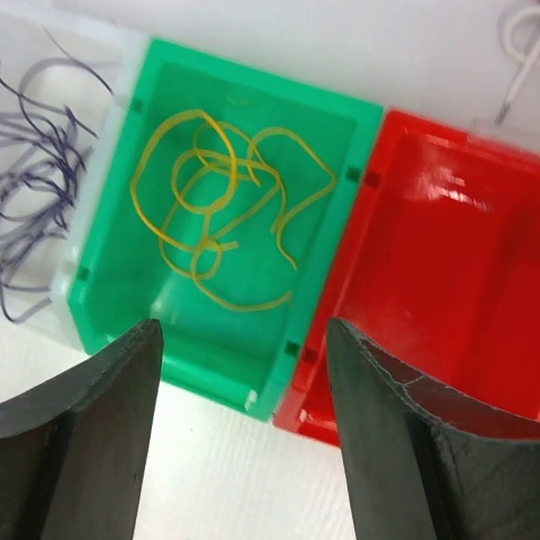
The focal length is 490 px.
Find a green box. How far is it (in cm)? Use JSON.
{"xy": [230, 359], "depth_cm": 30.4}
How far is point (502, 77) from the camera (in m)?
0.292
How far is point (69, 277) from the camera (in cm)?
25.0
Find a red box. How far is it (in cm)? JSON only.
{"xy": [482, 246], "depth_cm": 29.6}
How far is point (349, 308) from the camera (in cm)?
30.5
